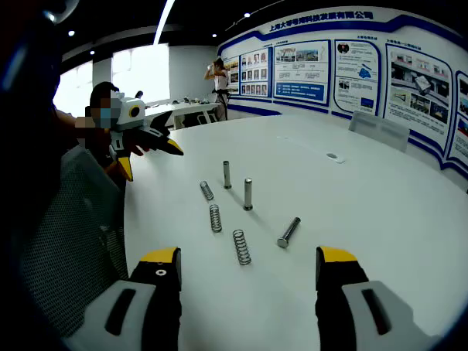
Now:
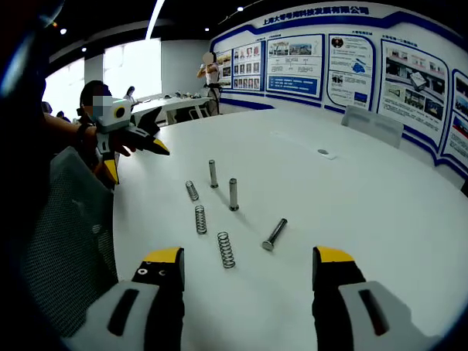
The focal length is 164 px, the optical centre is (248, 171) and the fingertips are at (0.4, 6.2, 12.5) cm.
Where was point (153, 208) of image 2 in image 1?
[166, 207]
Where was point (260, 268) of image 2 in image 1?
[274, 265]
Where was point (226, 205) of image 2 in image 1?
[240, 205]
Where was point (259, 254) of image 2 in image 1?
[274, 252]
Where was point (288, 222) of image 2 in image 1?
[301, 220]
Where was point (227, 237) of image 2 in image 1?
[242, 235]
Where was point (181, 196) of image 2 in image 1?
[195, 196]
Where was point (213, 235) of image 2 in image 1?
[228, 233]
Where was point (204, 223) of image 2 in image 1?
[219, 221]
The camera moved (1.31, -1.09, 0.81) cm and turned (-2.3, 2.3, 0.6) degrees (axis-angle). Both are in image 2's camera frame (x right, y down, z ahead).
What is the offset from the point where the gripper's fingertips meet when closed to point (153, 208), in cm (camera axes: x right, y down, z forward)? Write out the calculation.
In image 1: (166, 207)
Lens distortion: too large to triangulate
Depth ≈ 26.7 cm
Right of the camera ≈ -18.1 cm
Down from the camera ≈ 6.9 cm
Offset = (right, down, depth) - fingertips = (-18.1, 6.9, 26.7) - (0.4, 6.2, 12.5) = (-18.5, 0.7, 14.2) cm
Between the fingers? no
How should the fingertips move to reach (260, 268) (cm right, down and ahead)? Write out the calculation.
In image 1: (274, 265)
Lens distortion: too large to triangulate
Depth ≈ 18.3 cm
Right of the camera ≈ 1.5 cm
Down from the camera ≈ 12.4 cm
Offset = (right, down, depth) - fingertips = (1.5, 12.4, 18.3) - (0.4, 6.2, 12.5) = (1.1, 6.2, 5.8) cm
Between the fingers? no
